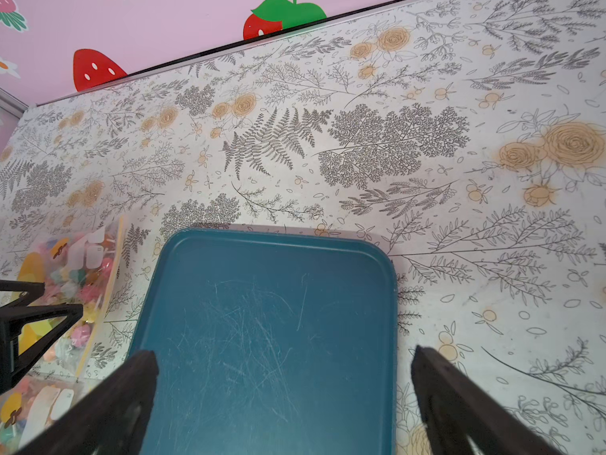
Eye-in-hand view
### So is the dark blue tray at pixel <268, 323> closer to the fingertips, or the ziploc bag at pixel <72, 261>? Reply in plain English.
Nearer: the dark blue tray

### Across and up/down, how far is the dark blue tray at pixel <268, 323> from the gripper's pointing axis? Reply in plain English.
The gripper should go 0.6 inches left and 4.6 inches down.

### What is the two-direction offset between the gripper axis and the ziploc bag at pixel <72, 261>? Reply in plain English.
In the end effector's frame, pointing the fingers straight at the ziploc bag at pixel <72, 261> calls for a shift of 10.8 inches left and 4.5 inches down.

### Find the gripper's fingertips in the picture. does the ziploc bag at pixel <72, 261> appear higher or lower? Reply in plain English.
The ziploc bag at pixel <72, 261> is higher in the picture.

